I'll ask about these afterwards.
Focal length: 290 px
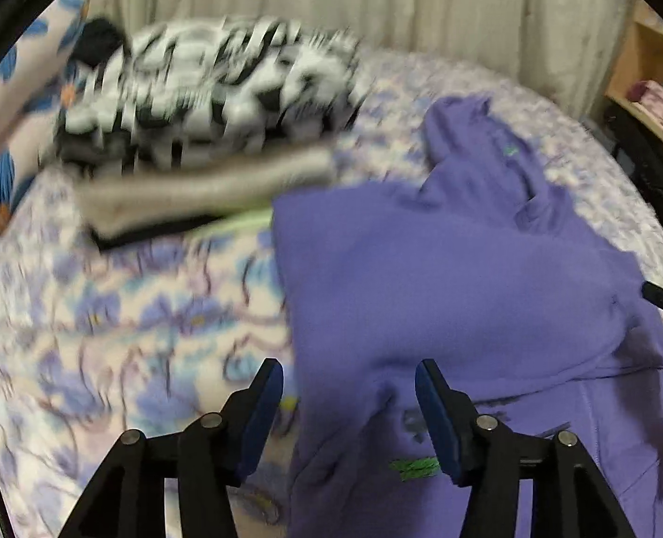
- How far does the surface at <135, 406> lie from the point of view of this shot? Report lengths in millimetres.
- 147 millimeters
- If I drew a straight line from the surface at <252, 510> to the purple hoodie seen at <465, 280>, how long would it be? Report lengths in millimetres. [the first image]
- 215 millimeters
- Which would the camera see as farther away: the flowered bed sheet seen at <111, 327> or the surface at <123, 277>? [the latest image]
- the surface at <123, 277>
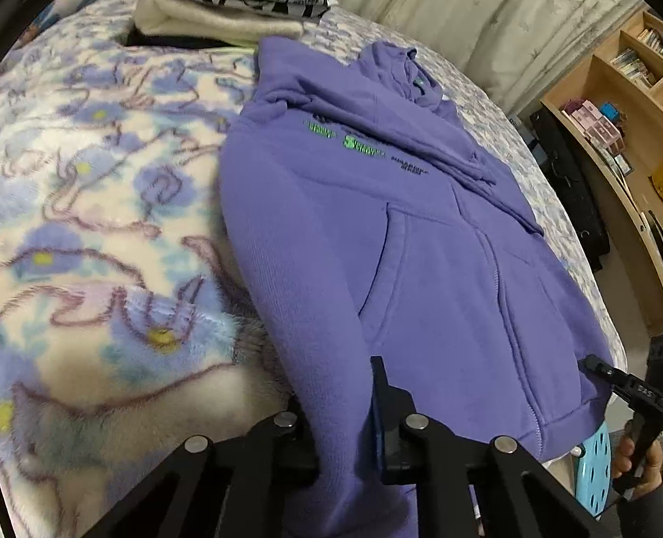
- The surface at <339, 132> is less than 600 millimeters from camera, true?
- yes
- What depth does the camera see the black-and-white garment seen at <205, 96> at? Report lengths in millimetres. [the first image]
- 172 millimeters
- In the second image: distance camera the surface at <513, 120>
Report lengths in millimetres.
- 1214 millimeters
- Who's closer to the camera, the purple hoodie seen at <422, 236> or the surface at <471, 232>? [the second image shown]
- the purple hoodie seen at <422, 236>
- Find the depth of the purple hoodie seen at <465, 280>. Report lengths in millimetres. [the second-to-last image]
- 205 millimeters
